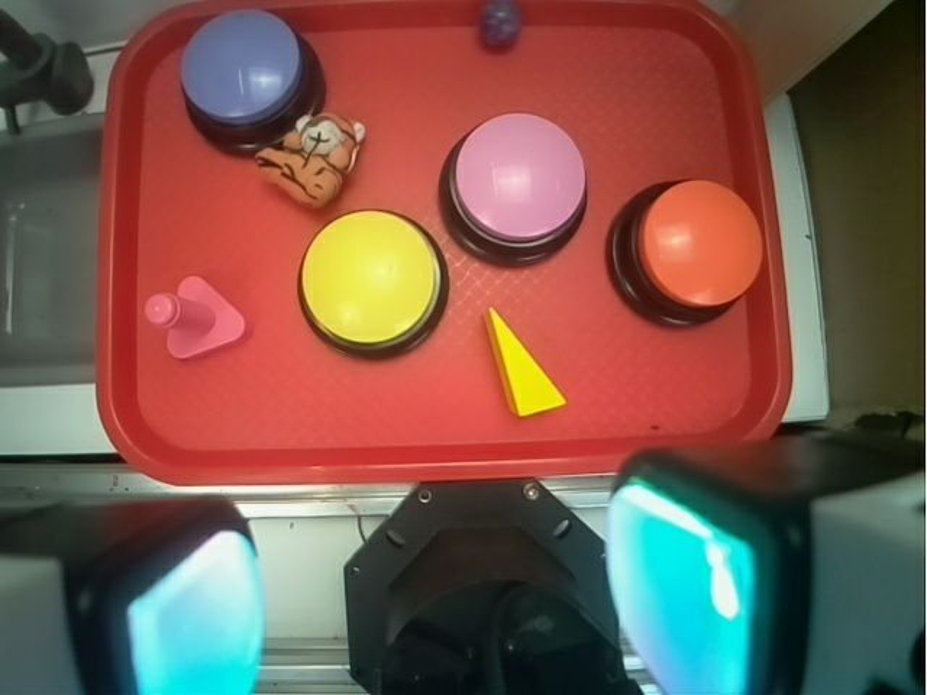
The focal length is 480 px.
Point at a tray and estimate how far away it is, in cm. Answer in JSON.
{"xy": [648, 83], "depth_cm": 30.2}
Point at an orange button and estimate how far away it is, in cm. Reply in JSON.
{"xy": [700, 230], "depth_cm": 25.6}
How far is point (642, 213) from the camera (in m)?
0.27
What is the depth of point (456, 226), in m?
0.28
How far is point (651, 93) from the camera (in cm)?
30.1
